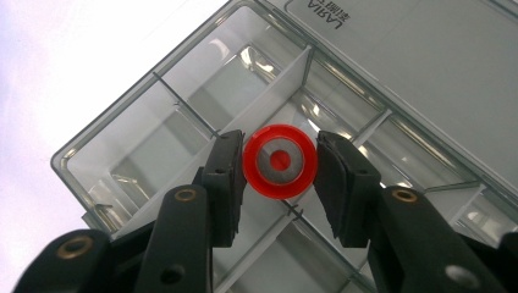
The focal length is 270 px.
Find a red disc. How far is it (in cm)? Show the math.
Position in the image: (277, 191)
Edge pixels: (280, 125), (280, 198)
Apparent size = 198 - 125 = 73 px
Real size ≈ 2.5 cm
Distance = focal length · real size / apparent size = 270 · 2.5 / 73 = 9.2 cm
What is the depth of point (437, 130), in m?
0.157
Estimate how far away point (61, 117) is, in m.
0.173
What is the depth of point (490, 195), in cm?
11.0
